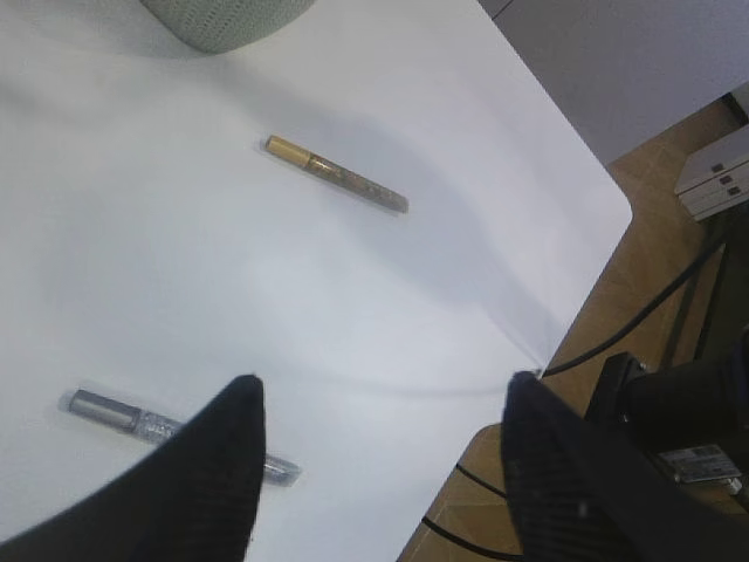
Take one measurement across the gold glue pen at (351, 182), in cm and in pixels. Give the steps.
Physical span ≈ 12.7 cm
Opposite edges: (266, 141), (408, 209)
Span in pixels = √((408 - 266)² + (209 - 141)²) = 157 px
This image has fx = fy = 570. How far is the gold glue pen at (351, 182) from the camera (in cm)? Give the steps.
Depth = focal length × physical span / span in pixels = 570 × 12.7 / 157 = 46.1 cm
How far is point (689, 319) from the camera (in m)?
2.233
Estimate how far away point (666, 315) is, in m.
2.146
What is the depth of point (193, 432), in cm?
9.3
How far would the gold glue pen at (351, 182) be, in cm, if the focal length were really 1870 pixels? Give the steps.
Depth = focal length × physical span / span in pixels = 1870 × 12.7 / 157 = 151.3 cm
